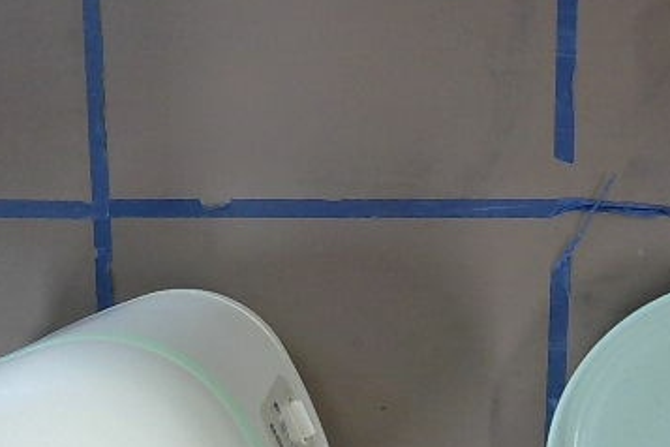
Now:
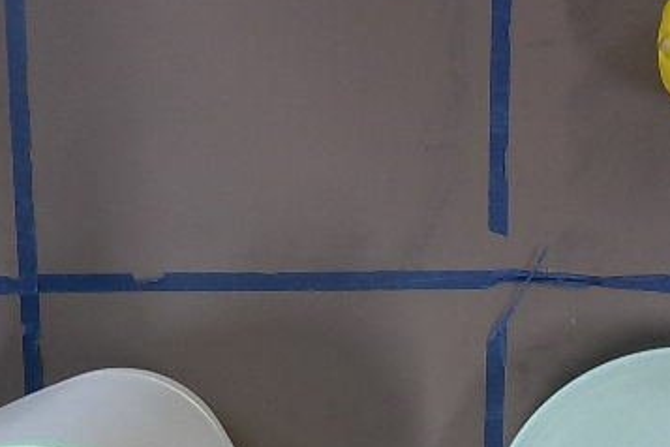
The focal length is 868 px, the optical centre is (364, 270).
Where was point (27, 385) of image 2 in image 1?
[99, 306]
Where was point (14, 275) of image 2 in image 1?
[87, 199]
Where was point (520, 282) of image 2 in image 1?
[586, 211]
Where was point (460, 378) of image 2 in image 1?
[523, 308]
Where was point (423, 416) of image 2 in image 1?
[485, 346]
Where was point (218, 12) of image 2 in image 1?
out of view
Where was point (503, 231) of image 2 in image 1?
[569, 159]
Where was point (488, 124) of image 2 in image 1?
[555, 49]
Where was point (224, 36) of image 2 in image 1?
out of view
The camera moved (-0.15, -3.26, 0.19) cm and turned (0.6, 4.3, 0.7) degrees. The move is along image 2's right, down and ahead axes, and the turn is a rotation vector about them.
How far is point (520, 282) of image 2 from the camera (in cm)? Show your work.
Match in image 1: (586, 211)
Lens distortion: small
Corrected for the turn = (586, 211) rotated by (-0.6, -4.3, -0.7) degrees = (517, 219)
Shift in y = 219 - 282 = -63 px
Pixels from centre = 219 - 270 = -51 px
Depth = (focal length * move down - pixels from centre * move ahead) / shift = (868 * (-3.26) - (-51) * 0.19) / (-63) = (-2829.68 - (-9.69)) / (-63) = -2819.99 / (-63) = 44.8 cm
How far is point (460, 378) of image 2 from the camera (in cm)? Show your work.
Match in image 1: (523, 308)
Lens distortion: small
Corrected for the turn = (523, 308) rotated by (-0.6, -4.3, -0.7) degrees = (457, 315)
Shift in y = 315 - 378 = -63 px
Pixels from centre = 315 - 270 = 45 px
Depth = (focal length * move down - pixels from centre * move ahead) / shift = (868 * (-3.26) - 45 * 0.19) / (-63) = (-2829.68 - 8.55) / (-63) = -2838.23 / (-63) = 45.1 cm
